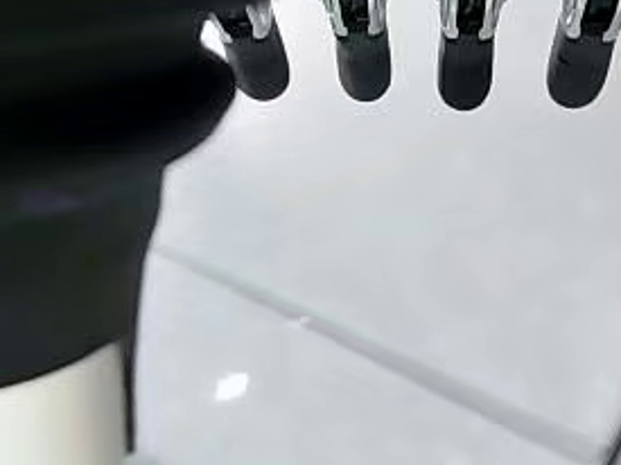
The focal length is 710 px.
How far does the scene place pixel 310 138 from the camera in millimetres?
1008

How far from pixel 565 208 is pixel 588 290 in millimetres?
124

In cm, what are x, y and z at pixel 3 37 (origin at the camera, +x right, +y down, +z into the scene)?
(-2.4, -1.5, 6.1)

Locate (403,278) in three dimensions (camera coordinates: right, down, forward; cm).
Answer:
(10.4, 5.1, 77.7)

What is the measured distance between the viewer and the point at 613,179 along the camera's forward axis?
2.630 feet

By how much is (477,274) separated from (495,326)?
0.075 metres

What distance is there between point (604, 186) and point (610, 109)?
15.6 cm

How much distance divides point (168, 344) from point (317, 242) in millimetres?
202

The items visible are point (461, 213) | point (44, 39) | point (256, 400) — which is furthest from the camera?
point (461, 213)

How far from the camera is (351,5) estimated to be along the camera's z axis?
167 millimetres

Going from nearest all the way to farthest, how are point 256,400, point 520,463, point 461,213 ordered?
1. point 520,463
2. point 256,400
3. point 461,213

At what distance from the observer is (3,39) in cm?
6.1

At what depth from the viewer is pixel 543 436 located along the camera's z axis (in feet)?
1.975

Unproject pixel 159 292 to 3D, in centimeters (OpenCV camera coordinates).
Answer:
(-17.4, 7.2, 87.3)

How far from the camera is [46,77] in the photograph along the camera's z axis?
66mm

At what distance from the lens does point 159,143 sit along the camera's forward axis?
0.244 feet

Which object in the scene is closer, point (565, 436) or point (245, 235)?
point (565, 436)

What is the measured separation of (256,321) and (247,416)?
0.122m

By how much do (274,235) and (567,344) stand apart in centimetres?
38.1

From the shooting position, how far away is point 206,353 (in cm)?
78.2

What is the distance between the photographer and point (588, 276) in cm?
71.5

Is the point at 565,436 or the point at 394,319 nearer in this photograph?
the point at 565,436

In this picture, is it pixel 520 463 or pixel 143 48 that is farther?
pixel 520 463
